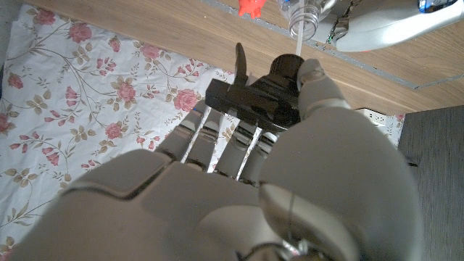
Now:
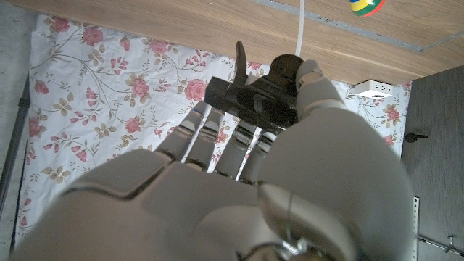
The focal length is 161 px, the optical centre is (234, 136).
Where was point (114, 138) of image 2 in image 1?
[92, 142]
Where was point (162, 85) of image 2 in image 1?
[150, 92]
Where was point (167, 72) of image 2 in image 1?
[157, 78]
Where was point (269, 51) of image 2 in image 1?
[263, 68]
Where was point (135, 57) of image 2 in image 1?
[124, 59]
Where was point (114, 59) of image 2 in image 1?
[101, 59]
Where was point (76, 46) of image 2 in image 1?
[60, 41]
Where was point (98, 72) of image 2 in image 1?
[81, 71]
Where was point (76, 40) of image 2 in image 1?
[61, 35]
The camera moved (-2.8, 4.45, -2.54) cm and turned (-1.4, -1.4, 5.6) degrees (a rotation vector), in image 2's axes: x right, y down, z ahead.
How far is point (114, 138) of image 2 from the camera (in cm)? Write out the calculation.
Same point in image 1: (92, 142)
Lens distortion: small
With the camera's turn undone = (92, 142) rotated by (1.4, 1.4, -5.6) degrees = (100, 151)
Shift in x = 100 - 114 = -14 px
Pixels from centre = 100 - 234 = -134 px
Depth = (focal length * move right - pixels from centre * move ahead) / shift = (161 * (-2.8) - (-134) * (-2.54)) / (-14) = (-450.8 - 340.36) / (-14) = -791.16 / (-14) = 56.5 cm
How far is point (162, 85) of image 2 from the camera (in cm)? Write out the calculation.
Same point in image 1: (150, 92)
Lens distortion: small, but non-square pixels can throw off triangulation
Estimated depth ~ 59.5 cm
